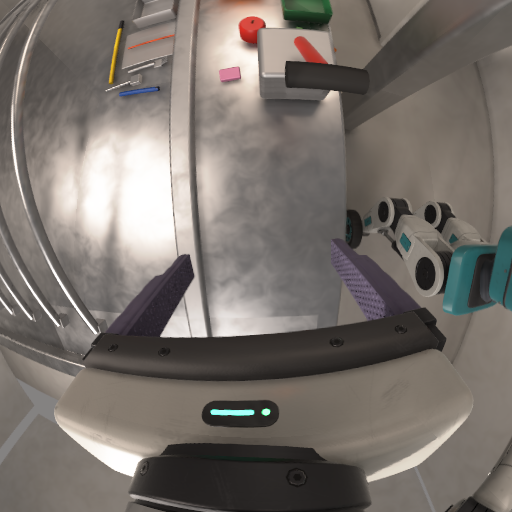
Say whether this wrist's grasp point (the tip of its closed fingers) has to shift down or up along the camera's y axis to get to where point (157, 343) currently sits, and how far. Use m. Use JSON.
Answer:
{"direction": "down", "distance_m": 0.030}

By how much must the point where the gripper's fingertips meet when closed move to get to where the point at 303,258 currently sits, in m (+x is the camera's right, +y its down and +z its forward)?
(0.116, 0.004, 0.368)

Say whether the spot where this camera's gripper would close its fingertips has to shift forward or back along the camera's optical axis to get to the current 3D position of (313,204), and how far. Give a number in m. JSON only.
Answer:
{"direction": "forward", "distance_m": 0.330}

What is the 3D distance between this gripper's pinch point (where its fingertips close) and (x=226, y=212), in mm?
365

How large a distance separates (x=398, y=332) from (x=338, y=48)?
1.62m

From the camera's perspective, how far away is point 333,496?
0.02 metres

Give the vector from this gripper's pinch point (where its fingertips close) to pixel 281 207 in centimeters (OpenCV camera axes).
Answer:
(5.7, -11.8, 33.4)

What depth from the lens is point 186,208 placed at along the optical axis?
51.8 cm

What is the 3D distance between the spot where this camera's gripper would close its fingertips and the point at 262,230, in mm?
357

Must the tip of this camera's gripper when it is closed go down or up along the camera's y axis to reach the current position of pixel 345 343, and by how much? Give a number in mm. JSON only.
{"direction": "down", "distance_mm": 25}

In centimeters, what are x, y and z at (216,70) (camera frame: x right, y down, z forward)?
(-10.0, -46.8, 44.7)

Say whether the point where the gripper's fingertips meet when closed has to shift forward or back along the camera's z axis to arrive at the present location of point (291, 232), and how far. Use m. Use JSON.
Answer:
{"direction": "forward", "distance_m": 0.350}

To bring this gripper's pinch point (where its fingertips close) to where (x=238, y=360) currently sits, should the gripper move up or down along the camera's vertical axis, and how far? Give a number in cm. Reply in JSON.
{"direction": "down", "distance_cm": 3.0}

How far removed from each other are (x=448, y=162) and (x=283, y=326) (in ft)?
5.12

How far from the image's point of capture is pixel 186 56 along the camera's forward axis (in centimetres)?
40.8

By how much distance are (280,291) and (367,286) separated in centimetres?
48.5

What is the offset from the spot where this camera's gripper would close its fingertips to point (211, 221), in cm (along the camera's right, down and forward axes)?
(-11.3, -8.7, 34.7)

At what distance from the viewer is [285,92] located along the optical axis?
42.2 cm

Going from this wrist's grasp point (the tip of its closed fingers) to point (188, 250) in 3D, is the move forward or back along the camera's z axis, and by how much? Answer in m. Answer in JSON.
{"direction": "forward", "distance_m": 0.337}

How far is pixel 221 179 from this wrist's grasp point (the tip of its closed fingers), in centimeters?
37.8
